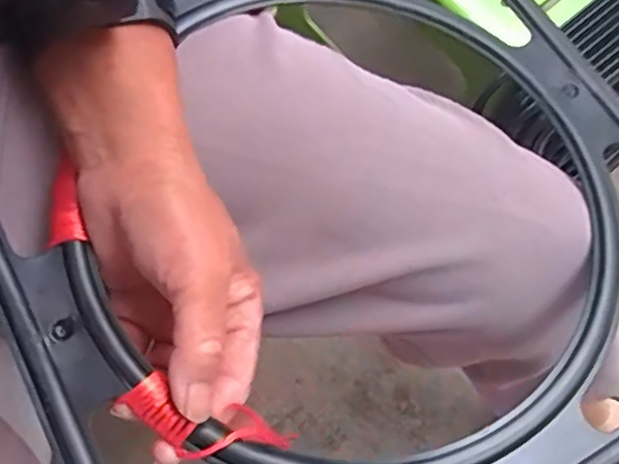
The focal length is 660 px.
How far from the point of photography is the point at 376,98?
33.3cm

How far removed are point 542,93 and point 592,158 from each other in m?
0.044

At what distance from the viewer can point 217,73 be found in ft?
1.092

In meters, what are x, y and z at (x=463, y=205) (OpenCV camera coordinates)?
(0.072, -0.012, 0.312)

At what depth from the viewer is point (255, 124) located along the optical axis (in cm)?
32.3

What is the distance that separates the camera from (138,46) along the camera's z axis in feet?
0.938

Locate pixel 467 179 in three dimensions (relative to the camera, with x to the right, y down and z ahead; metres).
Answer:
(0.075, -0.025, 0.317)

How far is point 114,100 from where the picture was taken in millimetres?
281

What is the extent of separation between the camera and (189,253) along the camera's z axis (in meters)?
0.257

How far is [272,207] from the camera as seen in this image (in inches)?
12.67

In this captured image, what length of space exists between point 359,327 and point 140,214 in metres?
0.134

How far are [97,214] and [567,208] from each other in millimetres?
221

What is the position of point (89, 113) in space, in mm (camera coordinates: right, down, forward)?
(-96, -52, 285)

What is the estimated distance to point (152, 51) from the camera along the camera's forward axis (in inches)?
11.41

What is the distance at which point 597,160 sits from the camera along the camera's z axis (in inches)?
13.38

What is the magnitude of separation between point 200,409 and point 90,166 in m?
0.114
